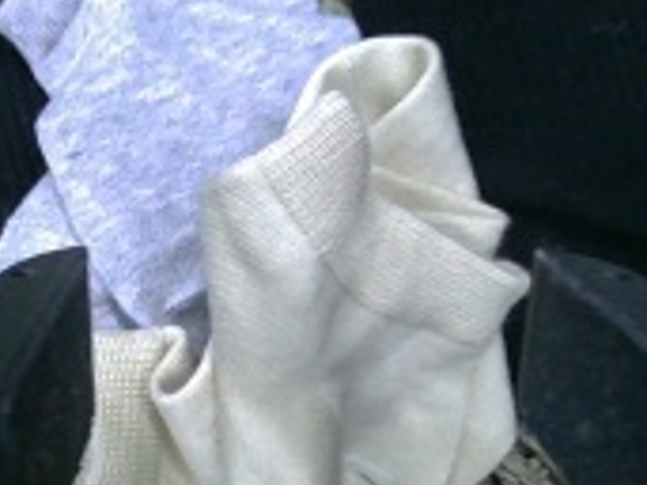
The range from the camera to pixel <603, 422> is 9.0cm.
Pixel <209, 191> sits 12.9cm from the camera.
The actual distance between pixel <126, 217> and pixel <603, 422> is close to 10.3cm.
Pixel <126, 217> has a depth from the camera of 16.3cm.
